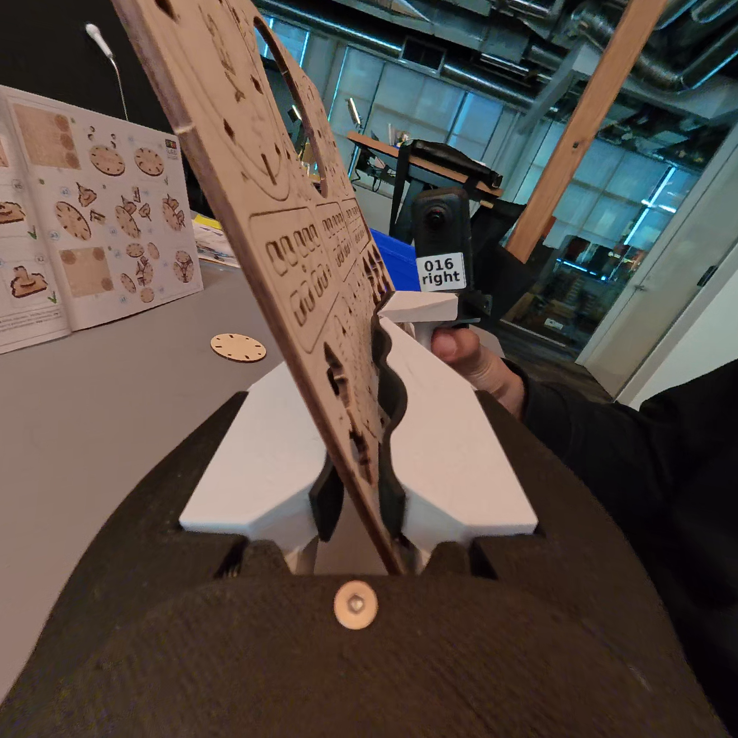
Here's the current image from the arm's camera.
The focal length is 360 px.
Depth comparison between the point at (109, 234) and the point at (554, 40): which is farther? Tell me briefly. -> The point at (554, 40), I'd say.
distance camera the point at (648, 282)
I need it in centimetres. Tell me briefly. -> I'd estimate 347.0 centimeters.
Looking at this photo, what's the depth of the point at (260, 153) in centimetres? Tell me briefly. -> I'd say 7.3 centimeters.
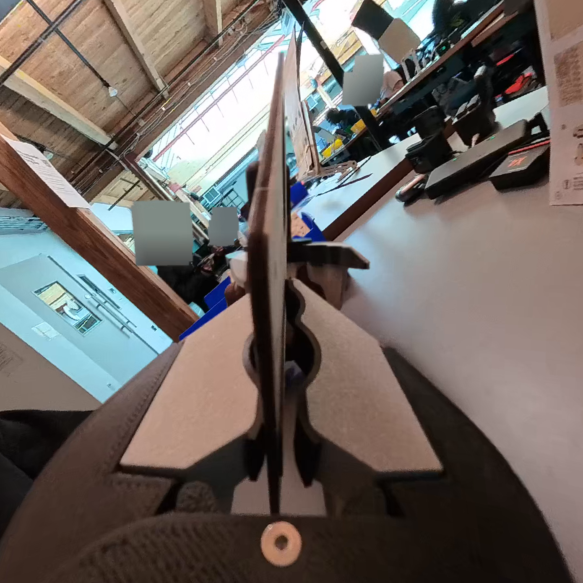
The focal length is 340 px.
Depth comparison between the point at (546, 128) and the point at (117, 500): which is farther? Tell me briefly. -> The point at (546, 128), I'd say.
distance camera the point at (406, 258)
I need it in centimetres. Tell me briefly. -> I'd estimate 43.1 centimeters.
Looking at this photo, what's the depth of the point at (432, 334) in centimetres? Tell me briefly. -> I'd say 27.7 centimeters.
